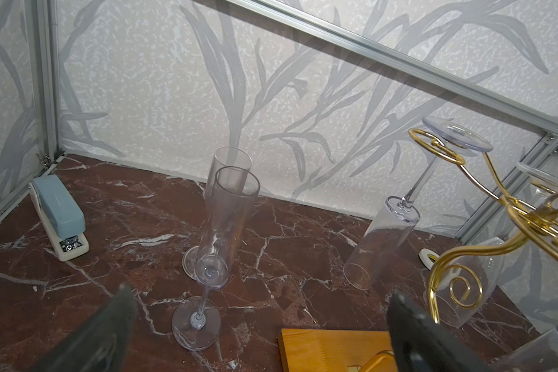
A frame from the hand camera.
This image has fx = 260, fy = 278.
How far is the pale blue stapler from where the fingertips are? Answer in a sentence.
I estimate 0.401 m.
